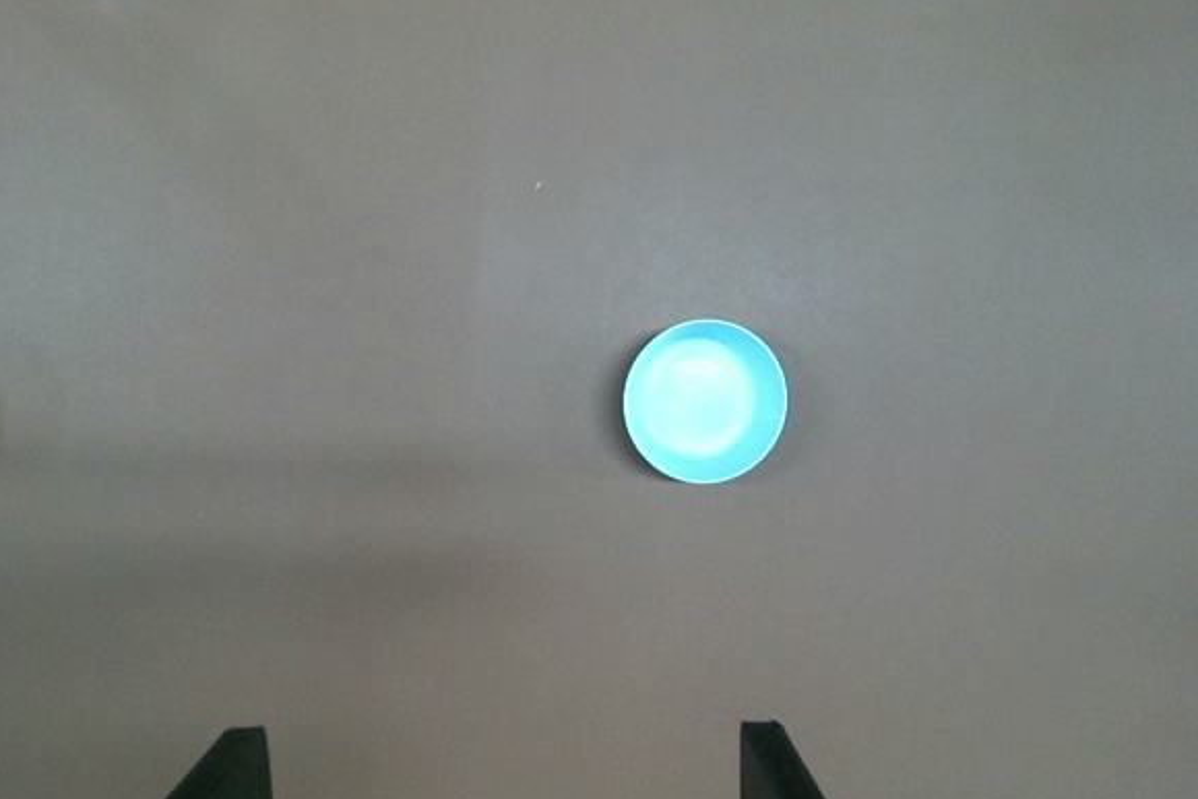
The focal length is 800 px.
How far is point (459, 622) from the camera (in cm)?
64.7
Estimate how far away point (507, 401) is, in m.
0.627
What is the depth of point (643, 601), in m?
0.647
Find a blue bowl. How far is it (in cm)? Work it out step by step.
Location: (707, 387)
Endpoints: (624, 401), (785, 401)
Apparent size = 785 - 624 = 161 px
Physical size: about 12.1 cm
Depth = focal length * physical size / apparent size = 800 * 12.1 / 161 = 60.1 cm
